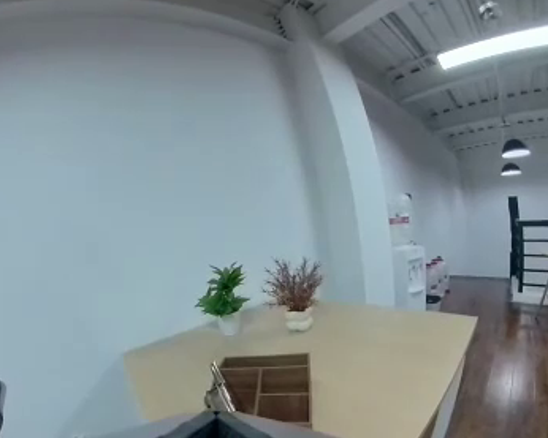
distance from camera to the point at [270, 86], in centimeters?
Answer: approx. 169 cm
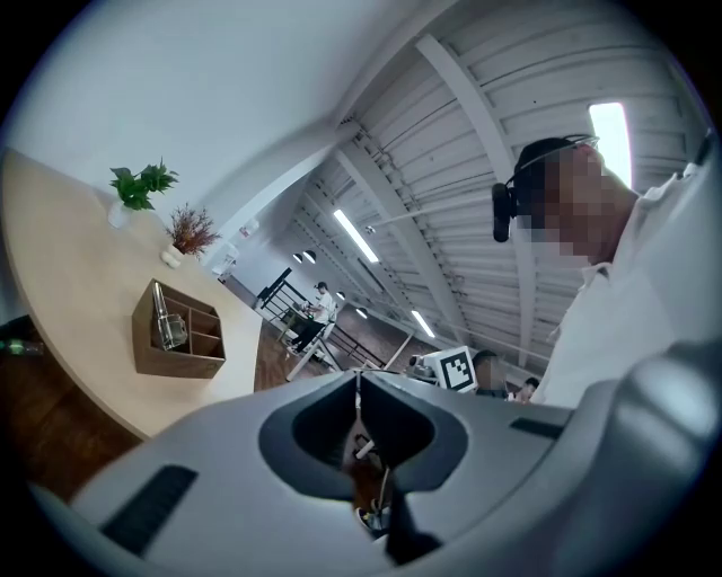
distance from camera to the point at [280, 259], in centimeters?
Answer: approx. 397 cm
